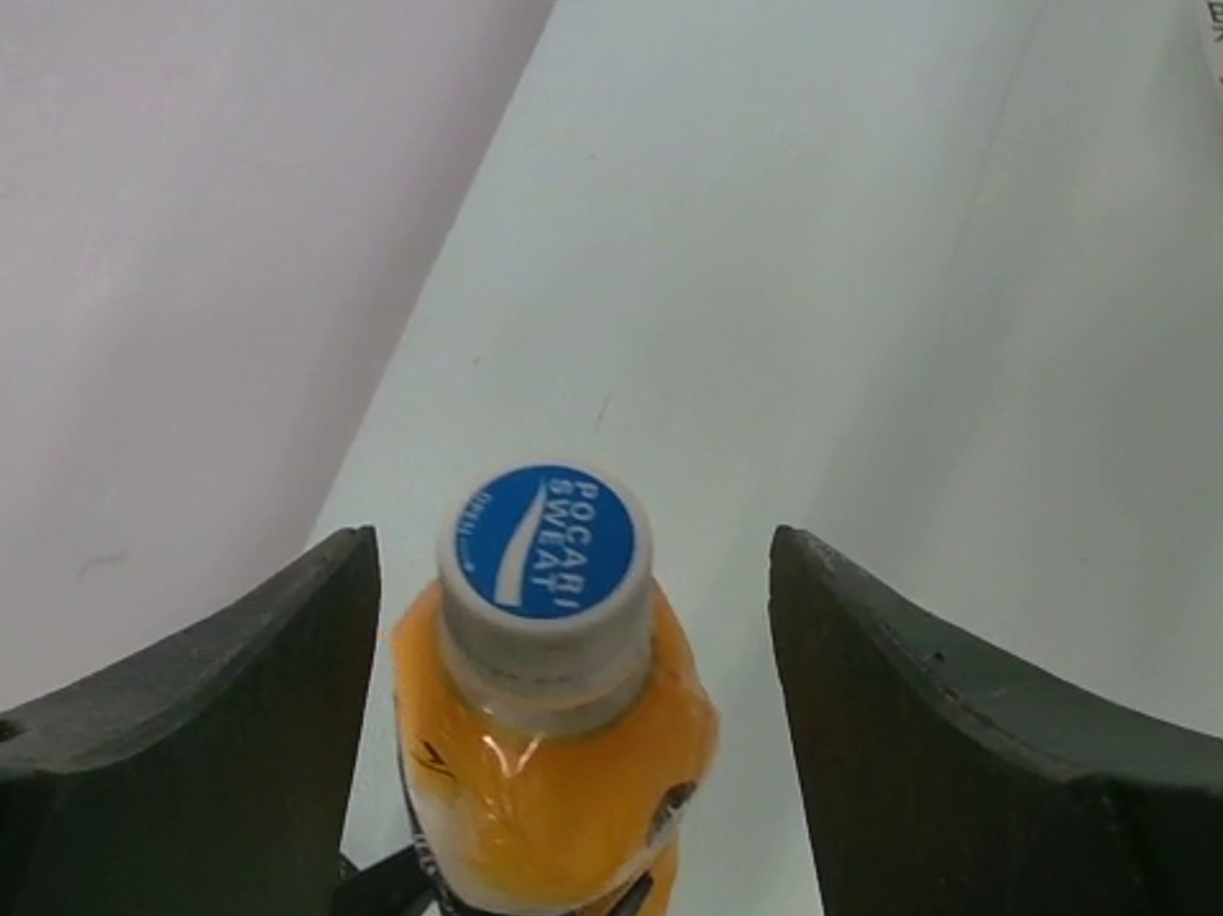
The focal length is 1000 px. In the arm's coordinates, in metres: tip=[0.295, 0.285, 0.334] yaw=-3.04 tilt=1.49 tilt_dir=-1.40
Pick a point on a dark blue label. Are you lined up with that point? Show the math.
Dark blue label: at (548, 536)
Spot straight below the gripper: (570, 553)
Gap right in the image ≈ 0.003 m
Gap up in the image ≈ -0.001 m
Image right, in the arm's axes = (cos(yaw), sin(yaw)) = (cos(-3.04), sin(-3.04)) = (-0.995, -0.101)
Image up, in the arm's axes = (-sin(yaw), cos(yaw)) = (0.101, -0.995)
Move = gap right · image right + gap up · image up = 0.003 · (-0.995, -0.101) + (-0.001) · (0.101, -0.995) = (-0.003, 0.001) m
Goal = tip + move = (0.295, 0.285) + (-0.003, 0.001) = (0.292, 0.286) m
Length of the move = √((-0.003)² + 0.001²) = 0.003 m
Lined up (within 0.02 m)? 0.003 < 0.02, so yes
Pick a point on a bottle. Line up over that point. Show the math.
Bottle: at (553, 704)
Spot straight below the gripper: (570, 553)
Gap right in the image ≈ -0.008 m
Gap up in the image ≈ -0.020 m
Image right, in the arm's axes = (cos(yaw), sin(yaw)) = (cos(-3.04), sin(-3.04)) = (-0.995, -0.101)
Image up, in the arm's axes = (-sin(yaw), cos(yaw)) = (0.101, -0.995)
Move = gap right · image right + gap up · image up = -0.008 · (-0.995, -0.101) + (-0.020) · (0.101, -0.995) = (0.006, 0.021) m
Goal = tip + move = (0.295, 0.285) + (0.006, 0.021) = (0.301, 0.306) m
Length of the move = √(0.006² + 0.021²) = 0.022 m
Lined up before moving (within 0.02 m)? 0.022 ≥ 0.02, so no
